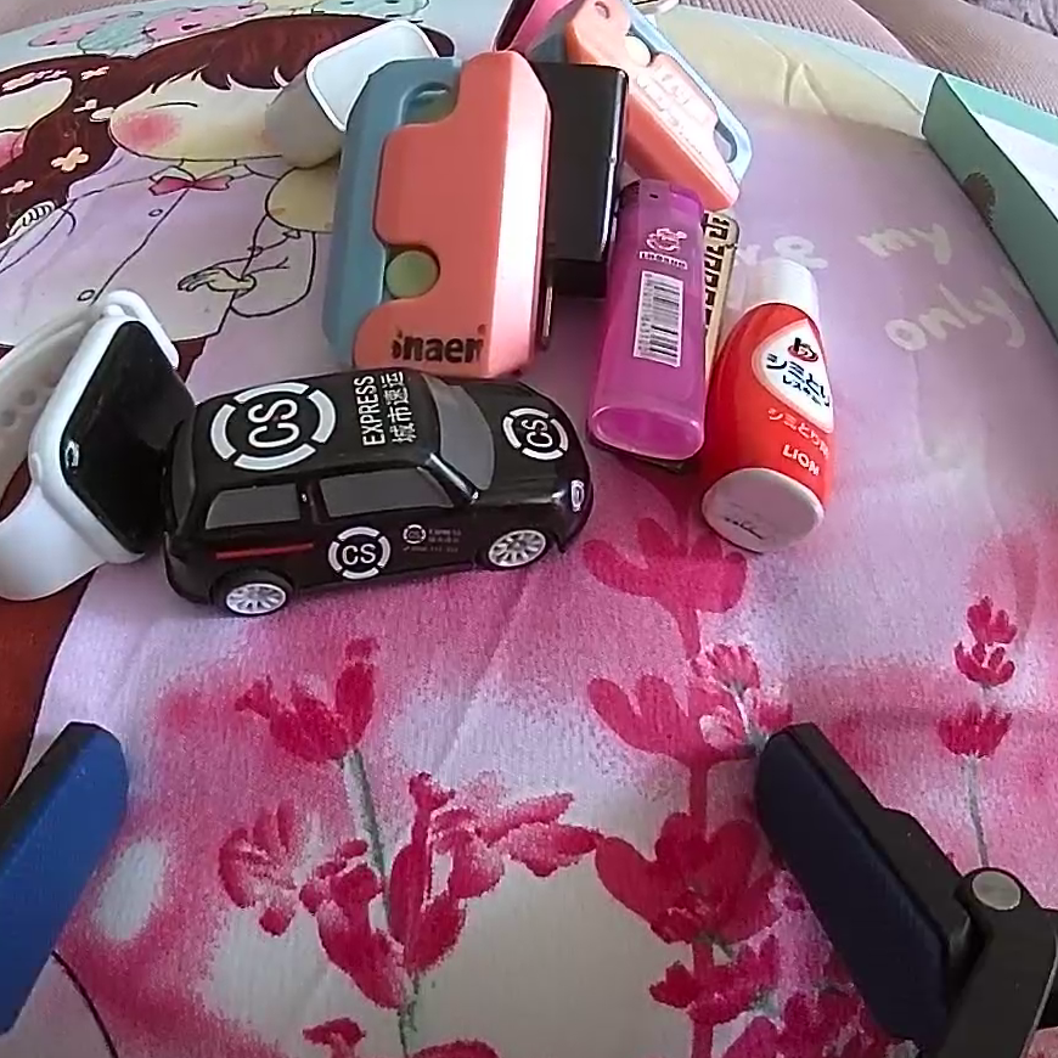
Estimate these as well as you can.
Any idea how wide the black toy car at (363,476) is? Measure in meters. 0.033 meters or so.
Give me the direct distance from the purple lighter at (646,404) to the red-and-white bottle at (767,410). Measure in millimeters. Straight line: 26 millimeters.
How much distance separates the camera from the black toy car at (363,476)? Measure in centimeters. Roughly 10.7 centimeters.
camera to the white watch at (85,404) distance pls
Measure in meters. Its depth is about 0.110 meters.
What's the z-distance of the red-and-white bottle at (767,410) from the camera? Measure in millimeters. Around 123 millimeters.
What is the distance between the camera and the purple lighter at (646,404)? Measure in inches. Estimated at 4.6 inches.
